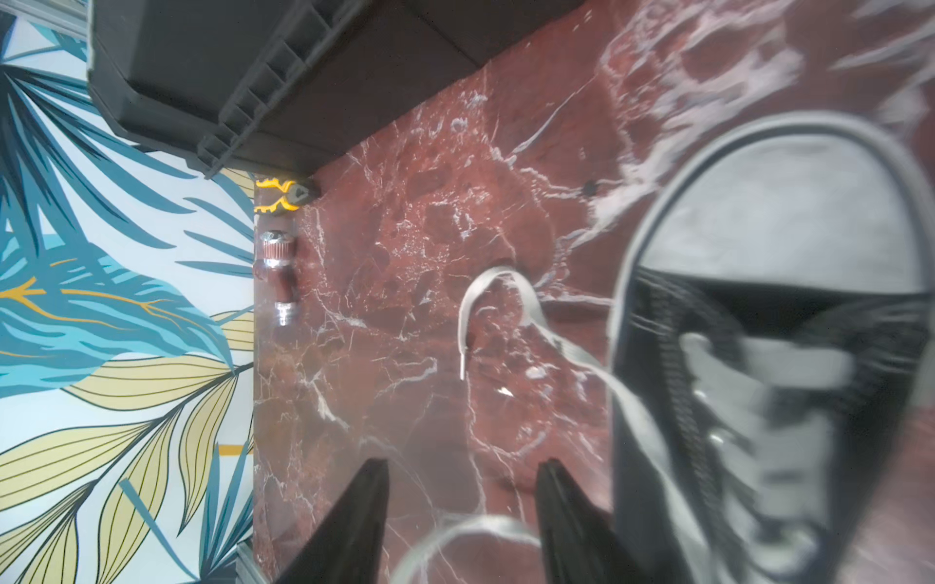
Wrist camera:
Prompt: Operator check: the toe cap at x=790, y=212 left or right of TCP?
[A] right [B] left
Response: [A]

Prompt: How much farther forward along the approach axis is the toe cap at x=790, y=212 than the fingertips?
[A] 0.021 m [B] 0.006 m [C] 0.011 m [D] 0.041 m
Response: [D]

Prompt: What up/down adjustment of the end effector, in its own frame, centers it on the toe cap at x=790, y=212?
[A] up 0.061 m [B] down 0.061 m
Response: [A]

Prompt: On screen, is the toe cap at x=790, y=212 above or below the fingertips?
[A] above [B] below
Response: [A]

